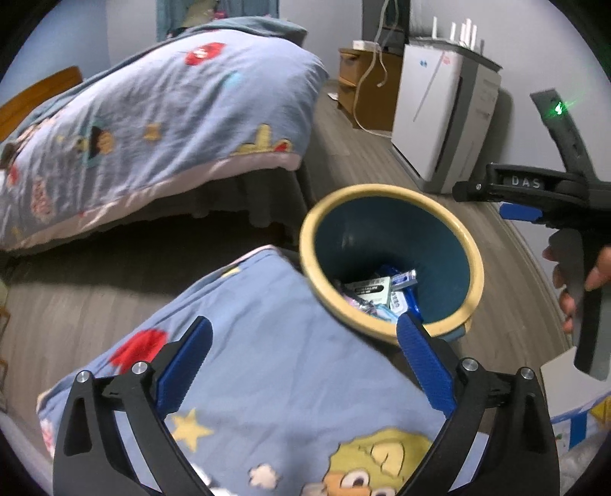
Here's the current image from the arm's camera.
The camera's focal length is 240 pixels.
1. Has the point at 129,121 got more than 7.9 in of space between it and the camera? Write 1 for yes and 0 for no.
1
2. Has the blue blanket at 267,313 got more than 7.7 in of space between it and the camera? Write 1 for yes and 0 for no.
1
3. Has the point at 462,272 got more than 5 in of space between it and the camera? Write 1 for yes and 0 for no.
1
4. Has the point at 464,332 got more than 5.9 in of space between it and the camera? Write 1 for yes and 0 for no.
1
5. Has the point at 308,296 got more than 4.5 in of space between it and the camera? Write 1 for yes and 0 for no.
1
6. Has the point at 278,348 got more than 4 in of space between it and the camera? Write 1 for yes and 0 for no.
1
